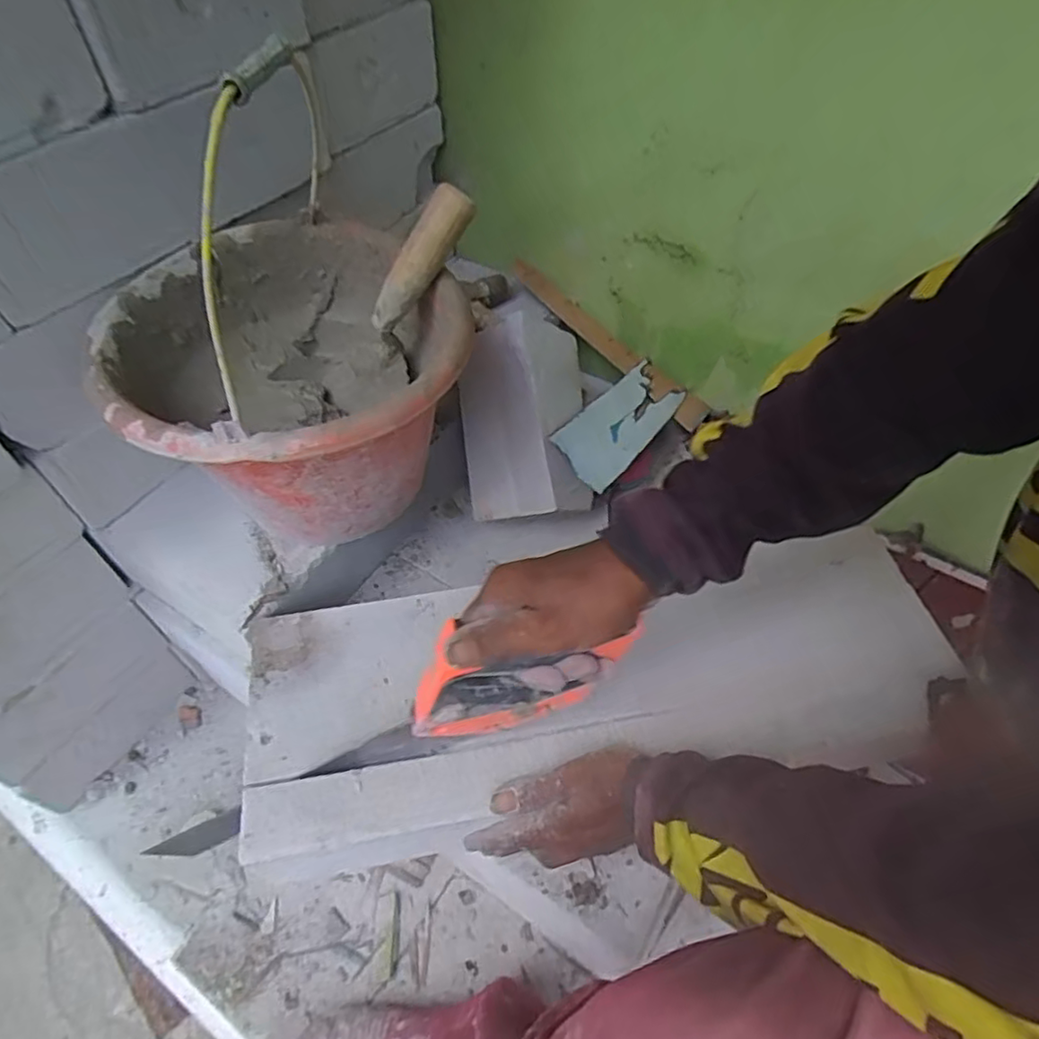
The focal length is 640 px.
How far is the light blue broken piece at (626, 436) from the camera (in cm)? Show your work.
Edges: (683, 391), (587, 487)
Real span ≈ 15.3 cm
Apparent span = √((683 − 587)² + (487 − 391)²) = 136 px
Distance from the camera = focal length × real span / apparent span = 640 × 15.3 / 136 = 72.0 cm
